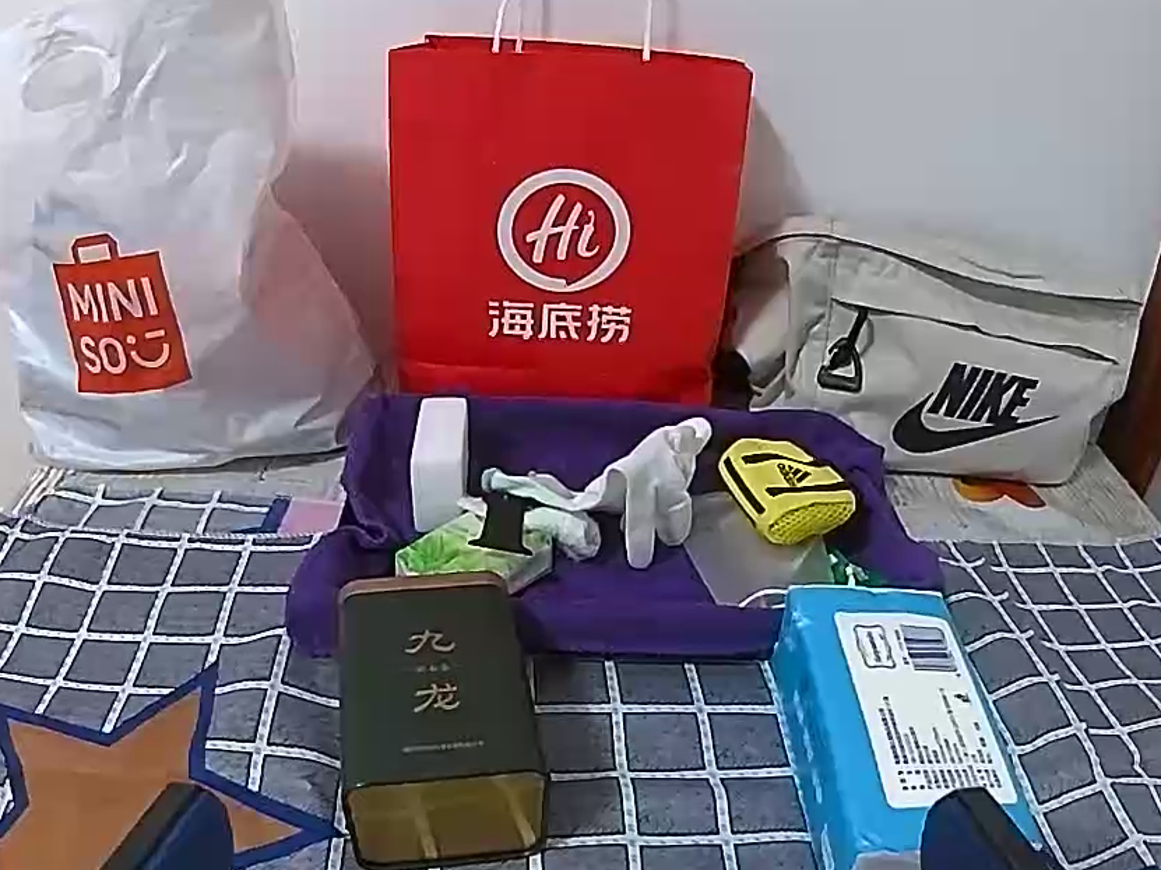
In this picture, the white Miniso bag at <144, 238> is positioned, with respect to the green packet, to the left.
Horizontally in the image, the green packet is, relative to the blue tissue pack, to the left.
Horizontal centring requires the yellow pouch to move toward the left.
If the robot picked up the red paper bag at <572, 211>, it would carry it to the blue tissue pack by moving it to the right in the frame.
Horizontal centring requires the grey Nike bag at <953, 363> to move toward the left.
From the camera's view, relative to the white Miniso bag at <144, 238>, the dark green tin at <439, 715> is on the right.
